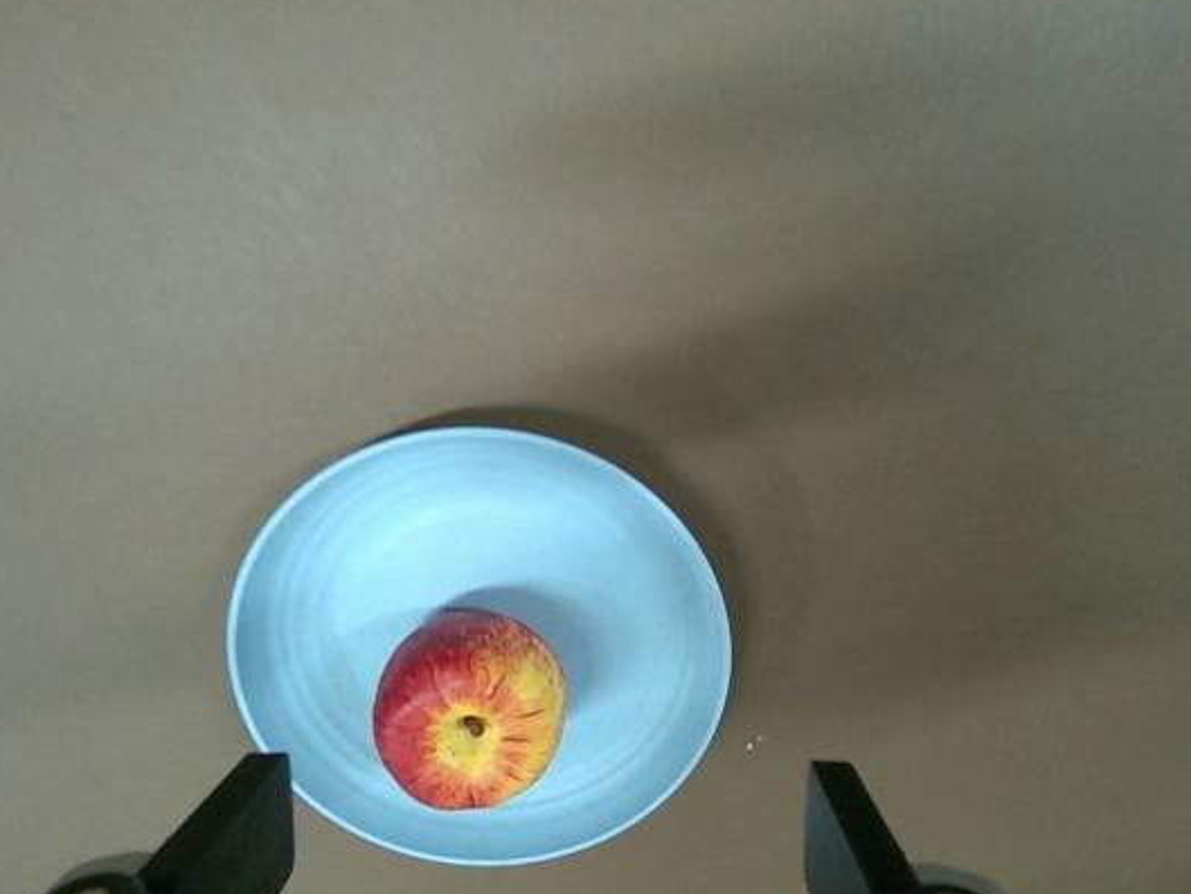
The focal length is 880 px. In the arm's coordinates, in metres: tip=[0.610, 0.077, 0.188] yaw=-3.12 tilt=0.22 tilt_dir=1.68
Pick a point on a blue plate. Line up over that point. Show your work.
Blue plate: pixel (516, 523)
Spot straight below the gripper: (570, 498)
Offset right in the image ≈ -0.022 m
Offset up in the image ≈ -0.012 m
Image right, in the arm's axes = (cos(yaw), sin(yaw)) = (cos(-3.12), sin(-3.12)) = (-1.000, -0.022)
Image up, in the arm's axes = (-sin(yaw), cos(yaw)) = (0.022, -1.000)
Move = offset right * image right + offset up * image up = -0.022 * (-1.000, -0.022) + (-0.012) * (0.022, -1.000) = (0.022, 0.012) m
Goal = tip + move = (0.610, 0.077) + (0.022, 0.012) = (0.632, 0.089) m
Distance to move = sqrt(0.022^2 + 0.012^2) = 0.025 m
Lined up before the move (within 0.02 m)? 0.025 >= 0.02, so no
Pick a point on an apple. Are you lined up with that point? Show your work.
Apple: pixel (471, 696)
Spot straight below the gripper: (570, 498)
Offset right in the image ≈ -0.035 m
Offset up in the image ≈ -0.055 m
Image right, in the arm's axes = (cos(yaw), sin(yaw)) = (cos(-3.12), sin(-3.12)) = (-1.000, -0.022)
Image up, in the arm's axes = (-sin(yaw), cos(yaw)) = (0.022, -1.000)
Move = offset right * image right + offset up * image up = -0.035 * (-1.000, -0.022) + (-0.055) * (0.022, -1.000) = (0.034, 0.056) m
Goal = tip + move = (0.610, 0.077) + (0.034, 0.056) = (0.644, 0.133) m
Distance to move = sqrt(0.034^2 + 0.056^2) = 0.066 m
Lined up (within 0.02 m)? 0.066 >= 0.02, so no
